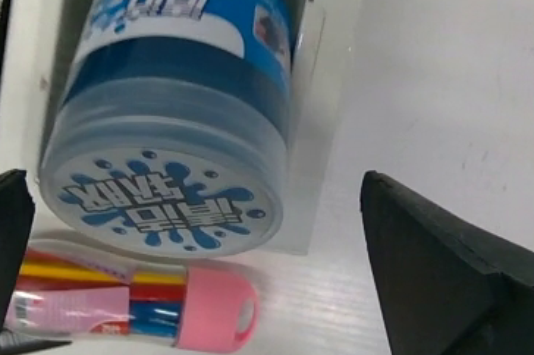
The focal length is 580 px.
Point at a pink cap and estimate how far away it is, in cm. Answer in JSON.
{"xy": [222, 295], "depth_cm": 29.5}
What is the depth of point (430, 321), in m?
0.101
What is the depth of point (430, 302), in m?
0.101
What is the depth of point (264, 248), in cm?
19.3
